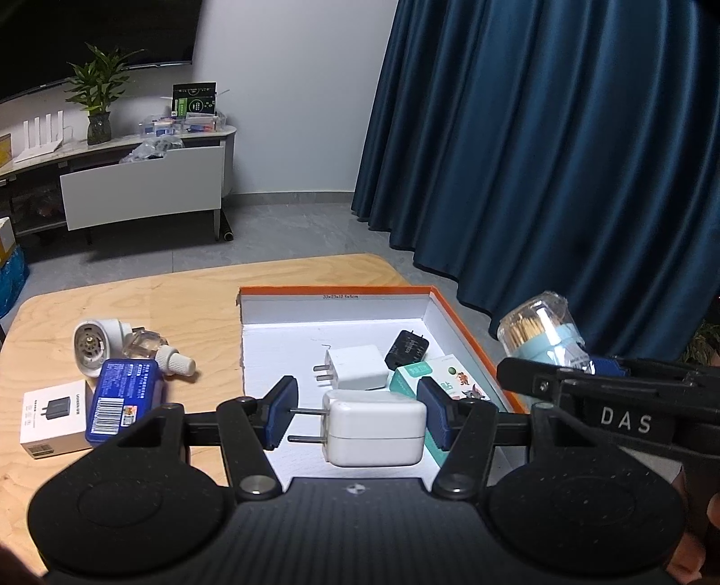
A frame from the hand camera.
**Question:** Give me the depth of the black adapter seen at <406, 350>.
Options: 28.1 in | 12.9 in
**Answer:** 12.9 in

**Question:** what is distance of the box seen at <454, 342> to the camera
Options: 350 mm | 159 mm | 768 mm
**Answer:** 350 mm

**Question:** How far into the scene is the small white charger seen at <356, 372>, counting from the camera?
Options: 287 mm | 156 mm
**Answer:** 287 mm

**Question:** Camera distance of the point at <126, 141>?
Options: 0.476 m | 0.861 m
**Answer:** 0.861 m

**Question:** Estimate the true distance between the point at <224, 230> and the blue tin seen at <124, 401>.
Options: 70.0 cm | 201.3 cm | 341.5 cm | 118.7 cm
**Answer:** 118.7 cm

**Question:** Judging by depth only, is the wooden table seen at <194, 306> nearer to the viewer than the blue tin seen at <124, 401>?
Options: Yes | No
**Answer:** No

